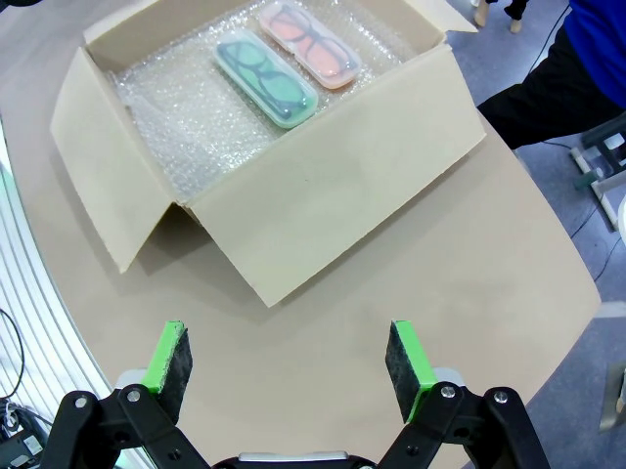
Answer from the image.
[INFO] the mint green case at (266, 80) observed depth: 15.6 inches
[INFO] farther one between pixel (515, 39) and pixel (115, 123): pixel (515, 39)
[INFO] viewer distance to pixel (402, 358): 4.5 inches
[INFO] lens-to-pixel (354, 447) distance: 13.9 inches
